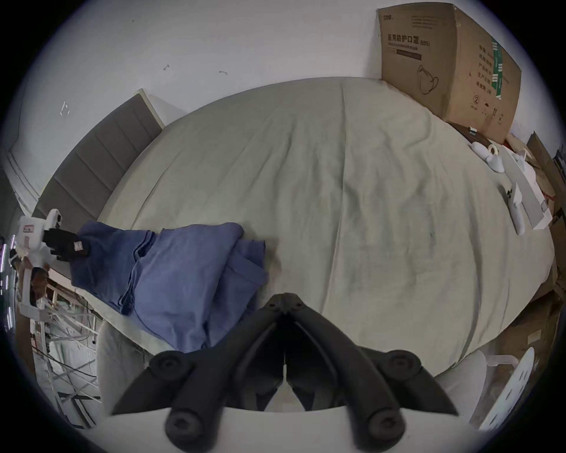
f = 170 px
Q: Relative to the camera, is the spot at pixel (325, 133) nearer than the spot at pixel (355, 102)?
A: yes
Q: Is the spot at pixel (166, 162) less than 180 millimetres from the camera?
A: no
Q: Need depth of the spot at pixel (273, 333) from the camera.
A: ~70 millimetres
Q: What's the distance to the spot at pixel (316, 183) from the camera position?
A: ~246 millimetres
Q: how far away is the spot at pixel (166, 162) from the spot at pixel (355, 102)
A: ~637 millimetres
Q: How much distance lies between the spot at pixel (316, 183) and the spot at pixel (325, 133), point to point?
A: ~157 millimetres
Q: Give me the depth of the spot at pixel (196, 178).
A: ~327 millimetres
